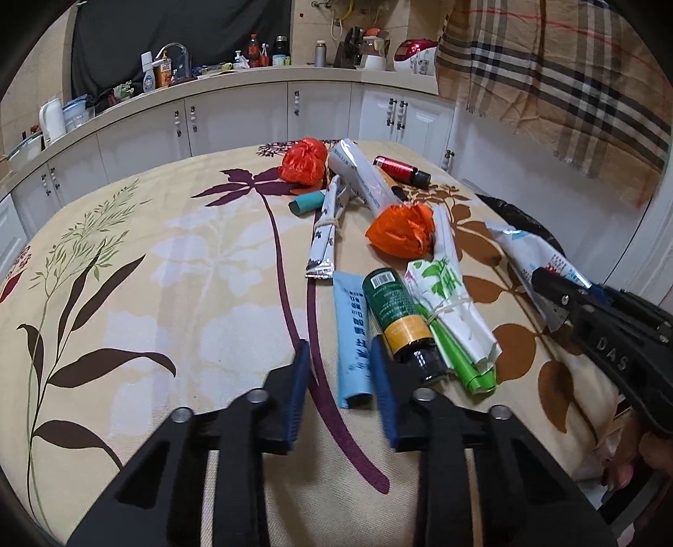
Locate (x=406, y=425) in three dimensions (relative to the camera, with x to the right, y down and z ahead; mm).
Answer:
(20, 44, 69)

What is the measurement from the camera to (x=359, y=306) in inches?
5.66

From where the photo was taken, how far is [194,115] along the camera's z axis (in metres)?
0.750

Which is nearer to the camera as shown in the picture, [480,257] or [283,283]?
[283,283]

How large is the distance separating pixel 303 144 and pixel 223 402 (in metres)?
0.265

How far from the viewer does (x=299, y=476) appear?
8.5cm

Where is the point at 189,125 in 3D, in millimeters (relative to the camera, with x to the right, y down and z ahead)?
(-608, -635, 770)

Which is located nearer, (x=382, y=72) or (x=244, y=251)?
(x=244, y=251)

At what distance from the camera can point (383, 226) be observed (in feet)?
0.554

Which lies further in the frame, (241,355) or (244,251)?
(244,251)

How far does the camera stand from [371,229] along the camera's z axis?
0.179 metres

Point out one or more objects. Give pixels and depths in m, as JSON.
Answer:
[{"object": "white tube", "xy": [530, 252], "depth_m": 0.147}, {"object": "red bottle", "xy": [398, 168], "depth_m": 0.277}, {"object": "floral tablecloth", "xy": [169, 272], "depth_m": 0.163}, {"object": "silver sachet", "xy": [326, 235], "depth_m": 0.184}, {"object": "green bottle", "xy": [391, 306], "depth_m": 0.132}, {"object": "light blue tube", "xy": [350, 333], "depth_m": 0.129}]

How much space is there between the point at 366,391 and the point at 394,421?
3.8 cm

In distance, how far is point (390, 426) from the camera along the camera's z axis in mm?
71

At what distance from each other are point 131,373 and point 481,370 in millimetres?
189

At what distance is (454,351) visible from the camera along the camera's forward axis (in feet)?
0.380

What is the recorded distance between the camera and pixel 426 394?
7.7 cm

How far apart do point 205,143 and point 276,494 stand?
3.802 ft
